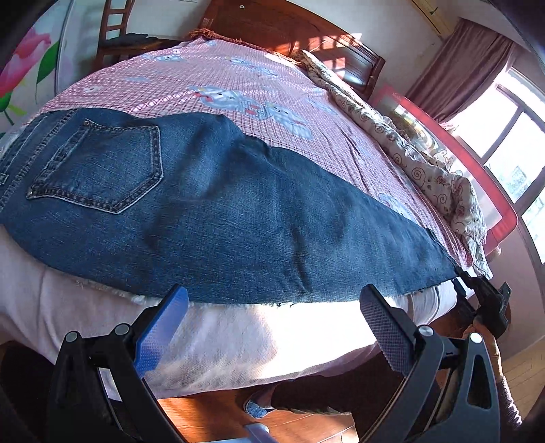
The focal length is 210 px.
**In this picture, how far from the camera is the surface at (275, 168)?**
About 26cm.

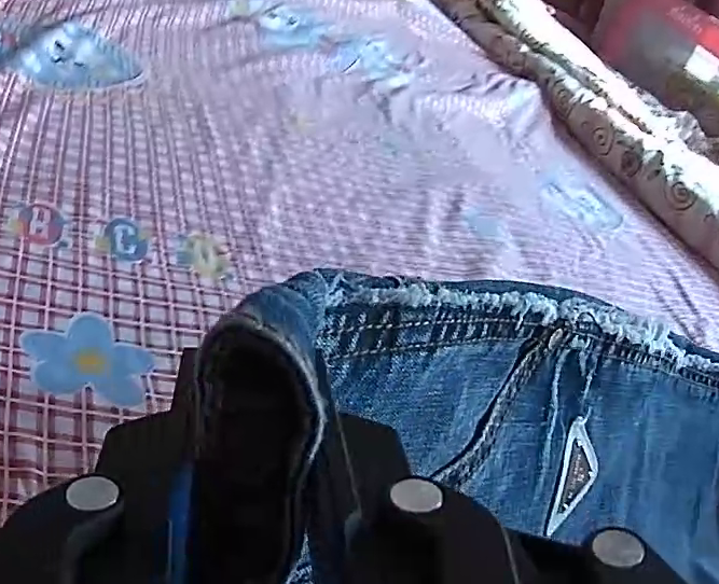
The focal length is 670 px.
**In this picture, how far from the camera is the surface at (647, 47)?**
About 187cm.

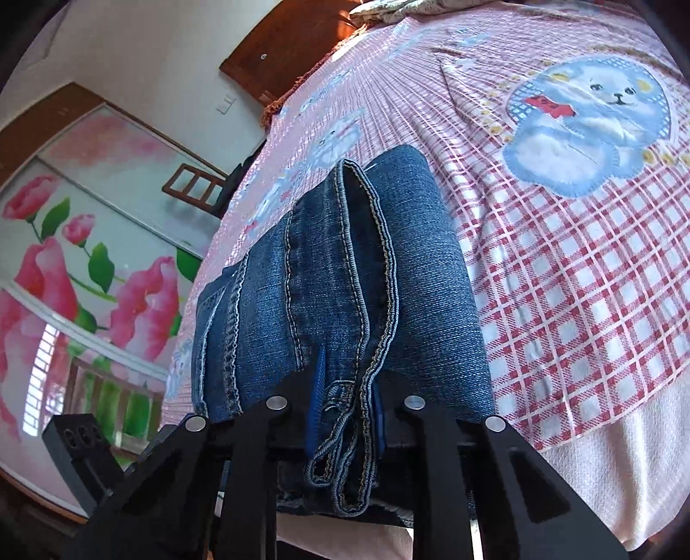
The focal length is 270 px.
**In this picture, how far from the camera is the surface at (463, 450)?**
About 6cm.

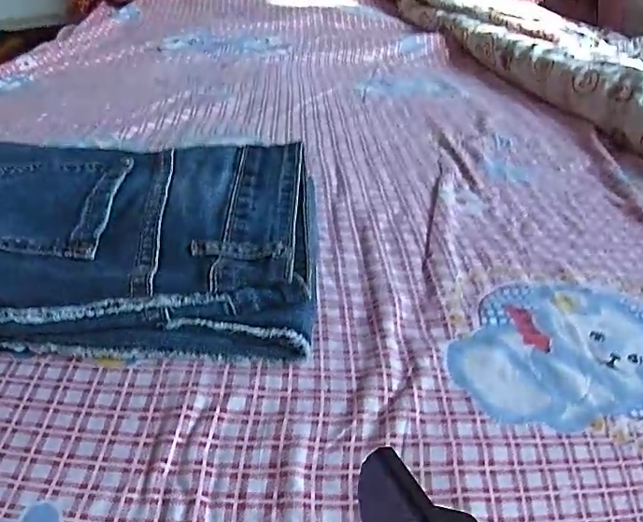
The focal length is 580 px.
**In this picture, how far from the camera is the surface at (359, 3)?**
About 138cm.

